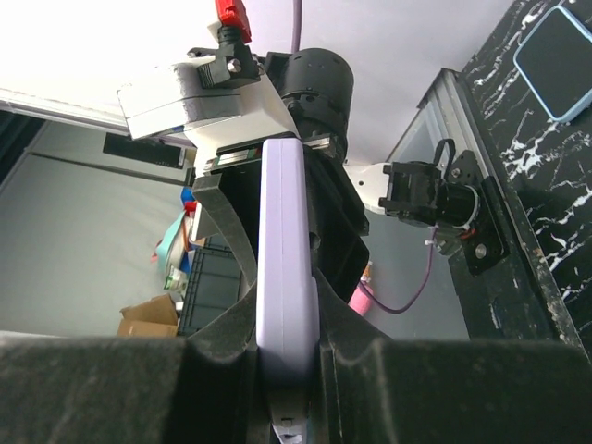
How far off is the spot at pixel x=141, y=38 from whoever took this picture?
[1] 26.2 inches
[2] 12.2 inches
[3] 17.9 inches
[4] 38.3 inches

1

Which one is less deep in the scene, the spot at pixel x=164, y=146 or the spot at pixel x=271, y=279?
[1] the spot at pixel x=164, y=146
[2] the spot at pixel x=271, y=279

2

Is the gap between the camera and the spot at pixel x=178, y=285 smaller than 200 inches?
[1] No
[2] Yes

2

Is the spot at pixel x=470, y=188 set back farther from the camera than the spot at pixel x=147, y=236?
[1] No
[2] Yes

1

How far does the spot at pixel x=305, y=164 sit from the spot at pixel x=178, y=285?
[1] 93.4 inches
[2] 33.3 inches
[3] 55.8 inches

1

